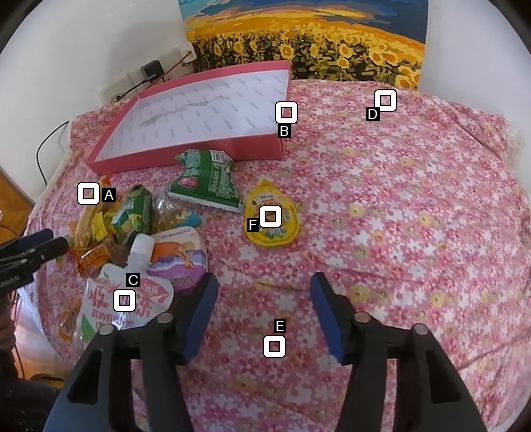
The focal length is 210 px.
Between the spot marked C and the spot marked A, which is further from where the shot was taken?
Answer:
The spot marked A
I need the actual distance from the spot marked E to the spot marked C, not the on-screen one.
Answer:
~93 mm
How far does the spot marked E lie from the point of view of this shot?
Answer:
~108 mm
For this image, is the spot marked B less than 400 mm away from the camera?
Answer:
Yes
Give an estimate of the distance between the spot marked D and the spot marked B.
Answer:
~148 mm
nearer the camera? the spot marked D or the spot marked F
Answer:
The spot marked F
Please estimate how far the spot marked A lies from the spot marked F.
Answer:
~262 mm
